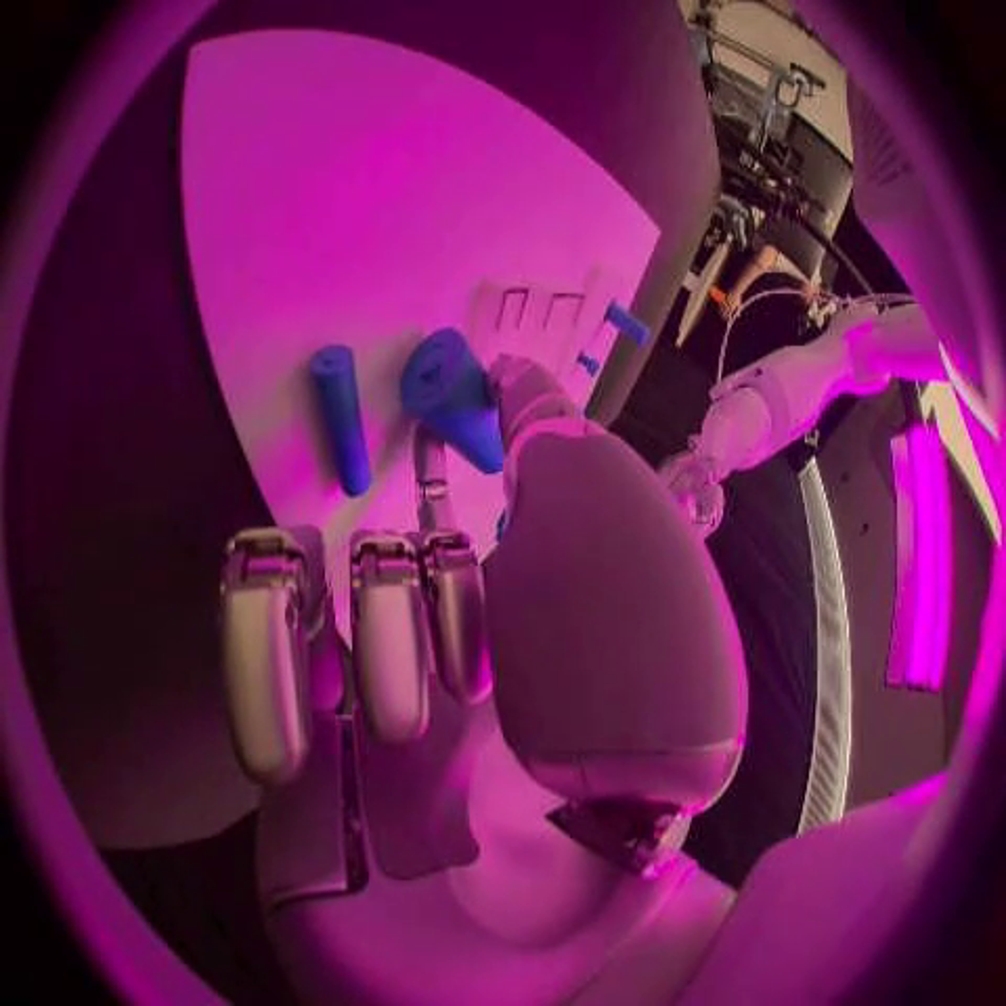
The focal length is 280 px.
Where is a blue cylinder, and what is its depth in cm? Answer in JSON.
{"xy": [338, 416], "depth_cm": 8.4}
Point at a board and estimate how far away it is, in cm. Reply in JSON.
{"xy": [359, 210], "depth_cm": 6.2}
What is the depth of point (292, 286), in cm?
6.1
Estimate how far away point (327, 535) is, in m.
0.128
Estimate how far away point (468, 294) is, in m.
0.117
